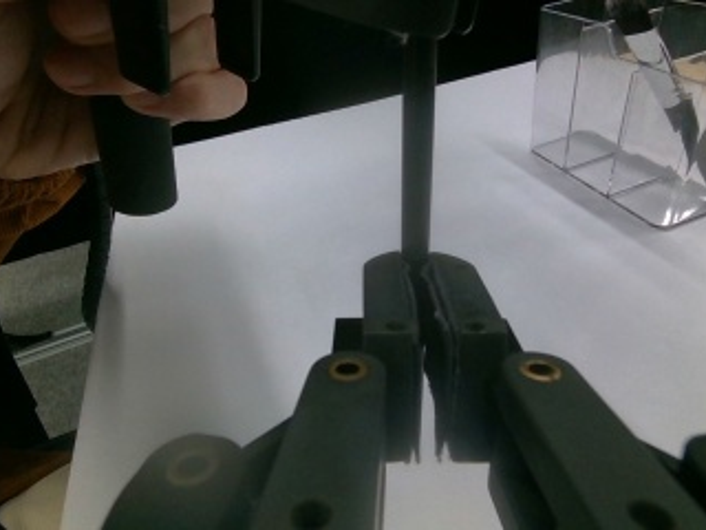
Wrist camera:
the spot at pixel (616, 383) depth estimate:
7.7 inches
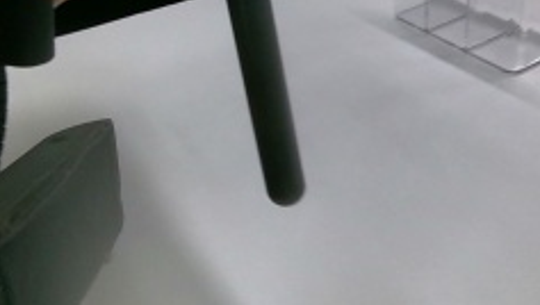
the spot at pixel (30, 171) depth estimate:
2.8 inches
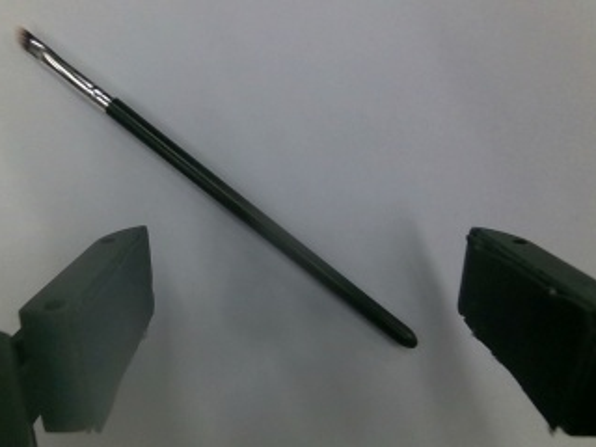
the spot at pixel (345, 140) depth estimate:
4.9 inches
